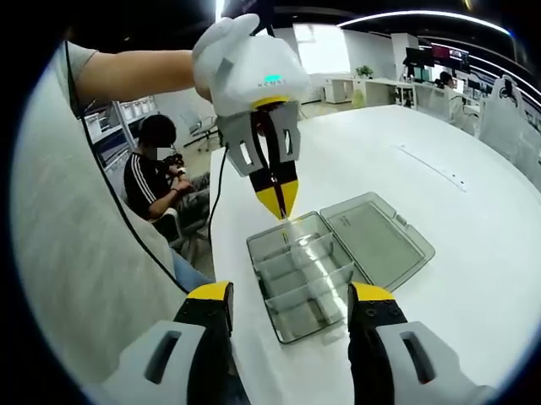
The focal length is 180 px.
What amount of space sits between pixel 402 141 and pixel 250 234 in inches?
22.55

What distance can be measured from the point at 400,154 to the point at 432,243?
1.024ft

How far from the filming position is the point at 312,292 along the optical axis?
0.20m

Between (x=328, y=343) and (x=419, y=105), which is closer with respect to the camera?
(x=328, y=343)

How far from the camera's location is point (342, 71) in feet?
11.91

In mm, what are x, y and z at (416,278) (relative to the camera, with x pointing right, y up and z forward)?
(193, -106, 191)

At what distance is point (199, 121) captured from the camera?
337.3 cm

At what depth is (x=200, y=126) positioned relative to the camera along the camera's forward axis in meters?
3.38

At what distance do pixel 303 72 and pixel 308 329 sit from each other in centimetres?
26.1

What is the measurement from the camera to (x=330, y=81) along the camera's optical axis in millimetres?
3561

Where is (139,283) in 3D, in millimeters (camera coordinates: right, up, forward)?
(-160, -87, 135)

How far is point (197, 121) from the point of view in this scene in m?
3.37

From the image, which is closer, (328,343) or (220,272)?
(328,343)

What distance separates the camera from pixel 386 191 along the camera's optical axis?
33.4cm

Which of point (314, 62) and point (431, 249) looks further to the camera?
point (314, 62)

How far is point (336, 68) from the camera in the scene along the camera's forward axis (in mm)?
3585

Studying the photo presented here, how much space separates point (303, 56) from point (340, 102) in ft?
5.16
